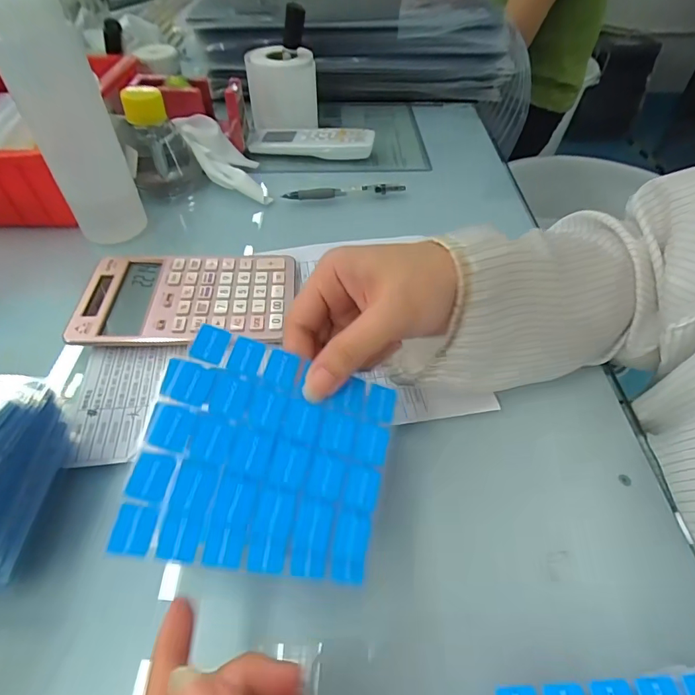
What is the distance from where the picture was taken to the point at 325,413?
227 mm

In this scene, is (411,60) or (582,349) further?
(411,60)

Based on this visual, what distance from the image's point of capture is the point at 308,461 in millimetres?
215

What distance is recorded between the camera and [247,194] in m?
0.496

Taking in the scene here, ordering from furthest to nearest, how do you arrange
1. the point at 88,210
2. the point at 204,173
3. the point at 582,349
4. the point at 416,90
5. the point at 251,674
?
1. the point at 416,90
2. the point at 204,173
3. the point at 88,210
4. the point at 582,349
5. the point at 251,674

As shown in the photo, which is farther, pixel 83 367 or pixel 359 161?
pixel 359 161

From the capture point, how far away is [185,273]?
391mm

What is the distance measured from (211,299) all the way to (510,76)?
1.896ft

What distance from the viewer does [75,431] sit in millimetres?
296

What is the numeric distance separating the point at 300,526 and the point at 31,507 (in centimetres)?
15.8

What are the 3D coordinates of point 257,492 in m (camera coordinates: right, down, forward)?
(-0.042, 0.067, 0.203)

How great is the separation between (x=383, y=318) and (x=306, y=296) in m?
0.047

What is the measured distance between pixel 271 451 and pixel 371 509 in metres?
0.057

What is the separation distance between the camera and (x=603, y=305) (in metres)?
0.318

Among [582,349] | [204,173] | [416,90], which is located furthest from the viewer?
[416,90]

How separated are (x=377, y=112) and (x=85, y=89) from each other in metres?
0.429

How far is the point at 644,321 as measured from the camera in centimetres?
30.9

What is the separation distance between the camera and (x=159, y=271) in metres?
0.394

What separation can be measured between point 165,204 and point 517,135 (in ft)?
1.649

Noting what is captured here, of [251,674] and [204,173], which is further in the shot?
[204,173]

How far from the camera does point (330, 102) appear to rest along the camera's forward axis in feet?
2.205

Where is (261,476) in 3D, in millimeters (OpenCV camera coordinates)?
(-40, 61, 206)

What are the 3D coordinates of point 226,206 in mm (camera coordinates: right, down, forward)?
(-144, -168, 519)
